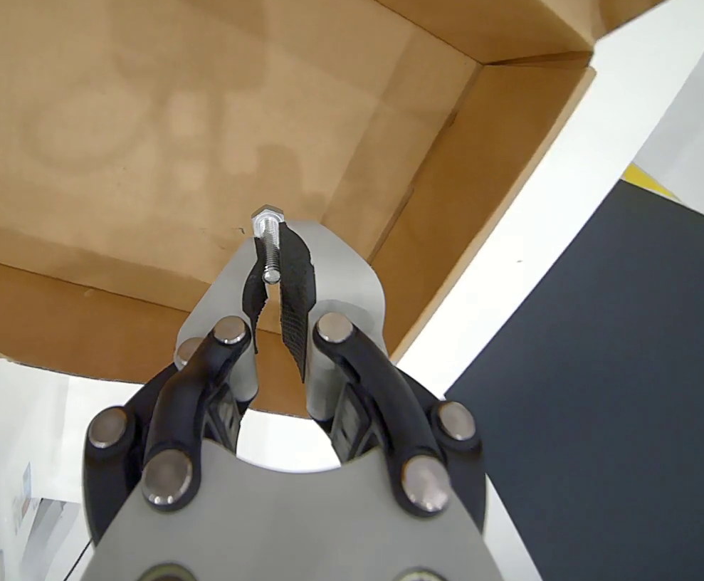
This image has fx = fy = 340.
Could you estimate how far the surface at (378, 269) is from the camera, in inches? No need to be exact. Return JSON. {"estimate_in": 8}
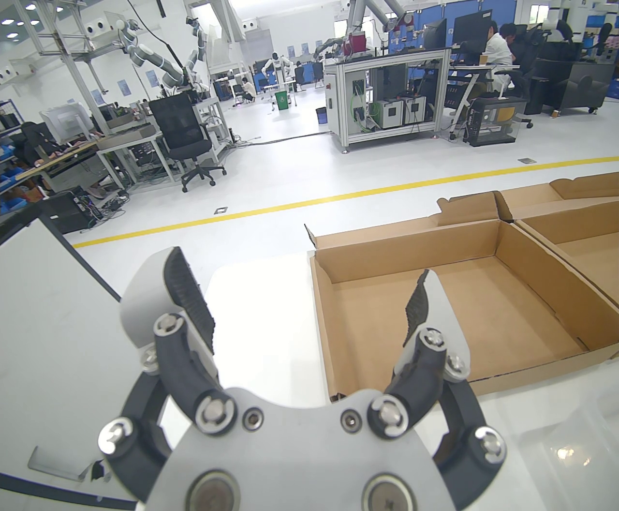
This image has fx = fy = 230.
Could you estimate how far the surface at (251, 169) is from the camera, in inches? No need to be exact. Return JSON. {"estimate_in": 118}
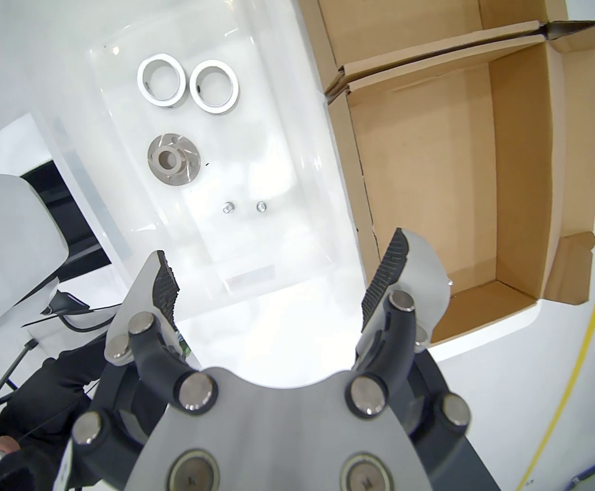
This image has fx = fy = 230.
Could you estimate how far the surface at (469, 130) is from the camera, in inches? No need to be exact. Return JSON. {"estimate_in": 11}
